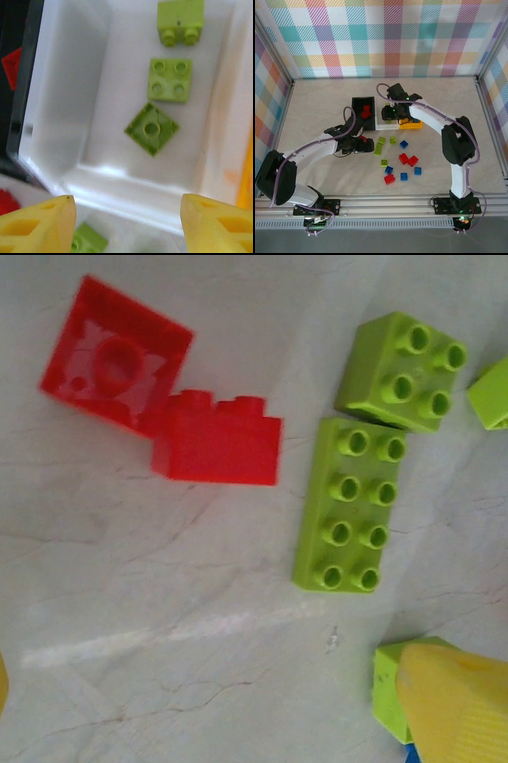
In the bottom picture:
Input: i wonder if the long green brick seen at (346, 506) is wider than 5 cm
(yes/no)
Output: no
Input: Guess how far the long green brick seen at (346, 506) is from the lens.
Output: 15.0 cm
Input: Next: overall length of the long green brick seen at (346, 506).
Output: 6.1 cm
